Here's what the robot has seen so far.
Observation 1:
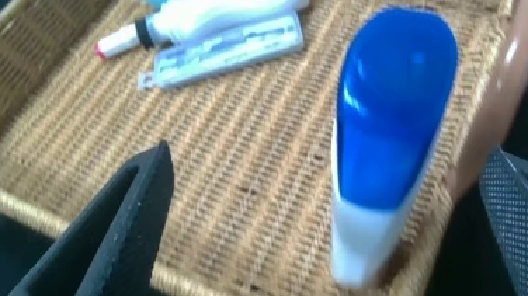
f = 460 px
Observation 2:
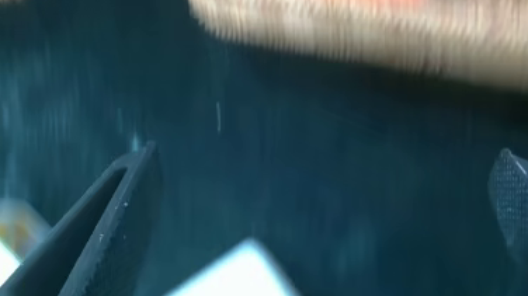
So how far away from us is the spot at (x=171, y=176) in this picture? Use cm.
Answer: 24.1 cm.
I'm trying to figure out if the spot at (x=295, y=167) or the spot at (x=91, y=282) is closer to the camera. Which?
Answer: The spot at (x=91, y=282).
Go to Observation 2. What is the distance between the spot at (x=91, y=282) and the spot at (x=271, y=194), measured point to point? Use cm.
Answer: 15.6 cm.
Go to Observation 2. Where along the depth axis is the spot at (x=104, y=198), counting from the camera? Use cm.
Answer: 10.2 cm.
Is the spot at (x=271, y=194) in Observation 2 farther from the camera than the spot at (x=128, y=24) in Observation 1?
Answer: No.
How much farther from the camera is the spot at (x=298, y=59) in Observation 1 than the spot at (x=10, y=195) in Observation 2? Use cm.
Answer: 12.3 cm.
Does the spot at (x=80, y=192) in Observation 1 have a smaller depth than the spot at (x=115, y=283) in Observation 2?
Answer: No.
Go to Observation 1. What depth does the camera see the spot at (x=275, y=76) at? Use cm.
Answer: 37.0 cm.
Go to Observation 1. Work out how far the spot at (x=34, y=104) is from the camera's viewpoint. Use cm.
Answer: 43.6 cm.
